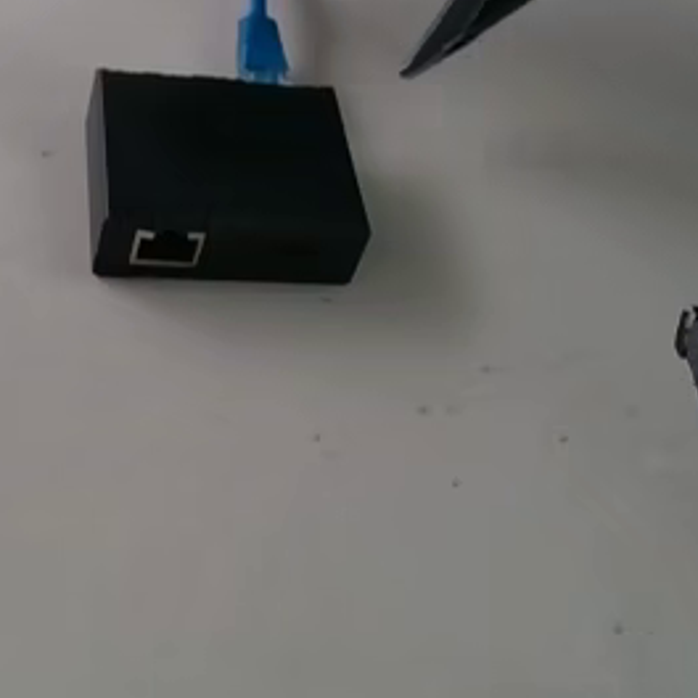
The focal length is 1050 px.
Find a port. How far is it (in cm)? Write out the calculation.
Location: (162, 247)
Edge pixels: (133, 249), (202, 249)
Span in pixels = 202 - 133 = 69 px
Physical span ≈ 1.4 cm
Depth = focal length · physical span / span in pixels = 1050 · 1.4 / 69 = 21.3 cm
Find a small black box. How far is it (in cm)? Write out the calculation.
Location: (220, 181)
Edge pixels: (91, 172), (356, 181)
Span in pixels = √((356 - 91)² + (181 - 172)²) = 265 px
Physical span ≈ 5.6 cm
Depth = focal length · physical span / span in pixels = 1050 · 5.6 / 265 = 22.2 cm
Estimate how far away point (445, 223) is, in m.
0.25
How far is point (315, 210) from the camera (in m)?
0.22
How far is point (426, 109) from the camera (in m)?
0.27
